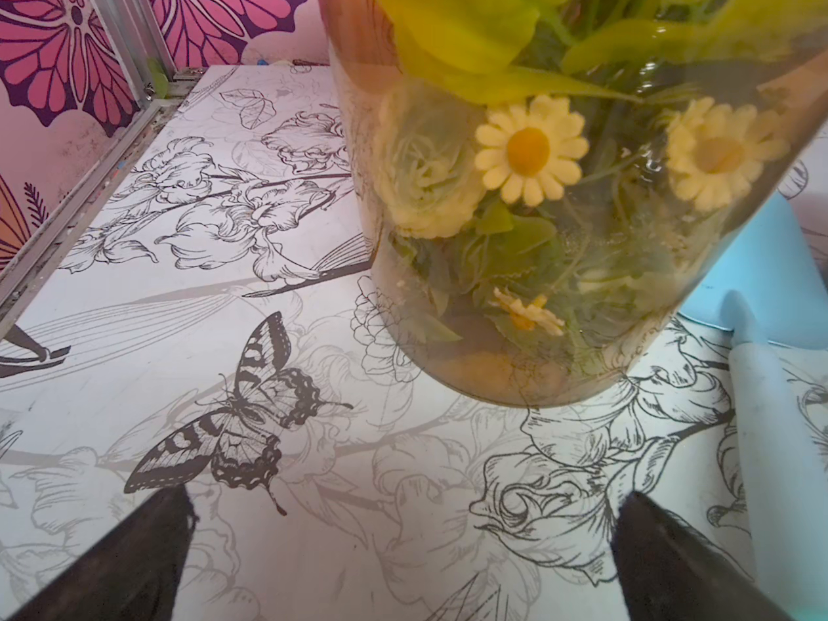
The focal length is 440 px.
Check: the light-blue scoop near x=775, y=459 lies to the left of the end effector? no
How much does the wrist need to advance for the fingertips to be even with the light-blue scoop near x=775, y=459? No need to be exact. 4 cm ahead.
